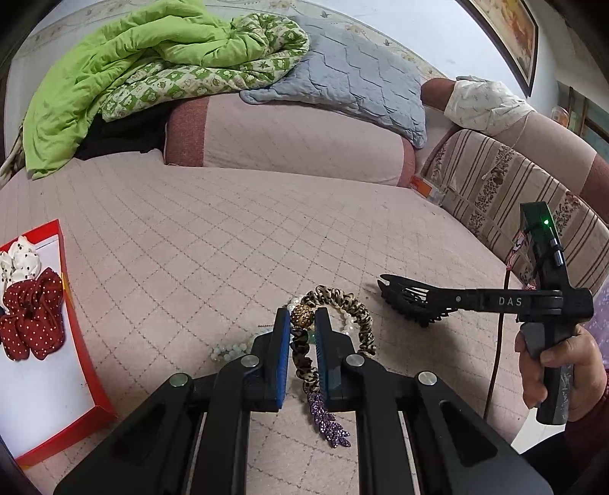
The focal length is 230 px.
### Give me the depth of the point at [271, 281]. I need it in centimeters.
25.7

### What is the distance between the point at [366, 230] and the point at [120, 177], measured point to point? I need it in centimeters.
48.9

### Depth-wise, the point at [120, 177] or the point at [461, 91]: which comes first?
point at [120, 177]

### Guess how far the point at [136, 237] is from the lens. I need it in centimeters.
24.4

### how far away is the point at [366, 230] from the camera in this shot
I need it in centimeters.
41.4

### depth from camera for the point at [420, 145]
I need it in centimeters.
74.7

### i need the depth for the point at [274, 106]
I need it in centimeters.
50.5

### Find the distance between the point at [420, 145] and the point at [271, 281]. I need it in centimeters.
82.1

